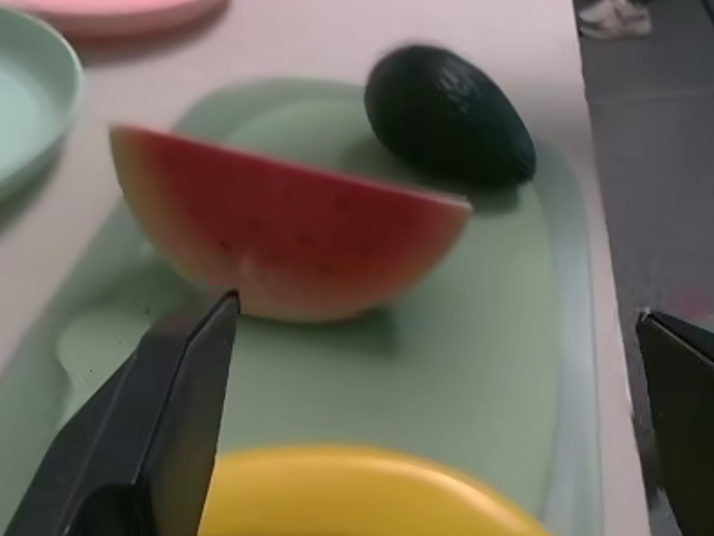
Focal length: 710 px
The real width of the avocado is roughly 2 inches.
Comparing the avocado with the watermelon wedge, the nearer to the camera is the watermelon wedge.
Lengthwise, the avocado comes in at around 4 inches.
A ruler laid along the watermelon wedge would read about 4 inches.
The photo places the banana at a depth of 8 inches.
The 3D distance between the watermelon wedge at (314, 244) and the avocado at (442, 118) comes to 5 inches.
